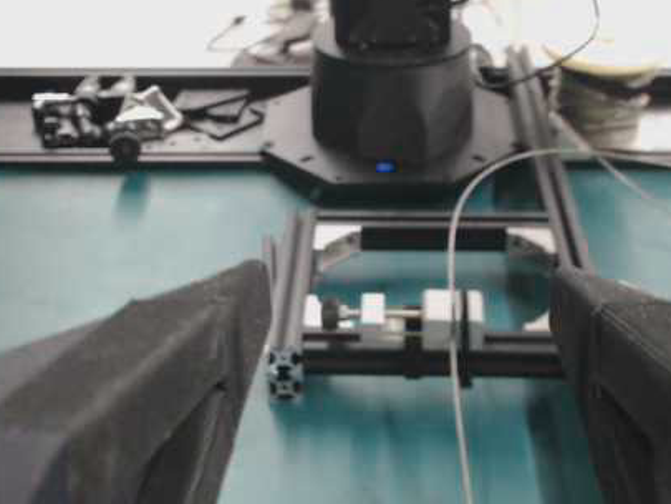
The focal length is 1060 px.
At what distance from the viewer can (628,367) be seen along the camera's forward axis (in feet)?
0.40

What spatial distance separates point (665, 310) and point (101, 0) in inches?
43.47

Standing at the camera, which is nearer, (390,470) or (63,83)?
(390,470)

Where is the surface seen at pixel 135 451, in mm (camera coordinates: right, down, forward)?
(-22, 22, 119)

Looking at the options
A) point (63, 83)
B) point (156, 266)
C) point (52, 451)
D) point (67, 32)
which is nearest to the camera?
point (52, 451)

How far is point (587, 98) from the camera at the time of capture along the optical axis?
0.83 metres

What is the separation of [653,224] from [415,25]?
0.22 m

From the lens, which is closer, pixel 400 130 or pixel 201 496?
pixel 201 496

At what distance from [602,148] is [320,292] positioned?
29.3 cm

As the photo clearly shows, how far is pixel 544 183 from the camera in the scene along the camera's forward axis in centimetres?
71.8

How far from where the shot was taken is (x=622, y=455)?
135mm

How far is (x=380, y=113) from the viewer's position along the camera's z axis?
74.1 cm

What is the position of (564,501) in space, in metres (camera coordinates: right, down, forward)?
(0.111, 0.121, 0.508)

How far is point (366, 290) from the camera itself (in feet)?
2.17

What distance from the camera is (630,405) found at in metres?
0.12

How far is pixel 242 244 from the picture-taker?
2.343 ft

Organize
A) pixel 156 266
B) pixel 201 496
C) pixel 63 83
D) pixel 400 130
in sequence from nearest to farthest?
pixel 201 496
pixel 156 266
pixel 400 130
pixel 63 83

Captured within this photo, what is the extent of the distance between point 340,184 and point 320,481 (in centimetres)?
27.2

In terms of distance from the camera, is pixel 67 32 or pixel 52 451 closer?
pixel 52 451

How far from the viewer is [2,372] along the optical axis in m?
0.12

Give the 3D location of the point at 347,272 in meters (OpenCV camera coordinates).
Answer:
(0.008, 0.013, 0.681)

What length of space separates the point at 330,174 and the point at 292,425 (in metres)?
0.24

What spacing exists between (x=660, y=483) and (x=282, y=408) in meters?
0.45
